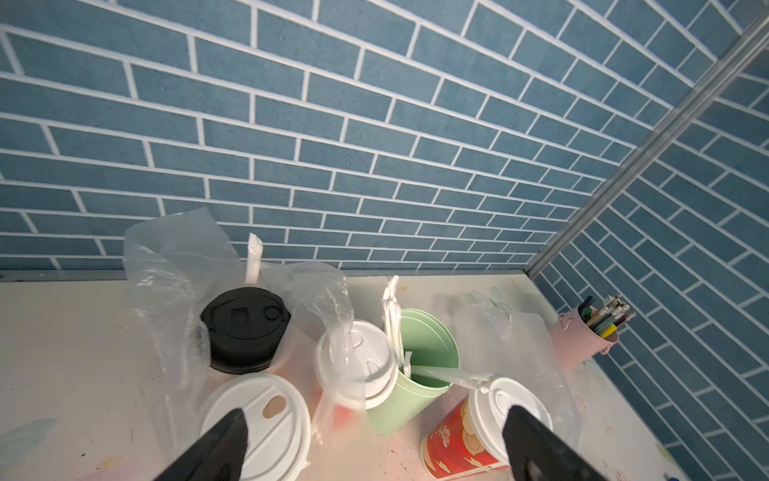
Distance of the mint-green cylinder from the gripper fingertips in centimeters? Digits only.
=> 30.9
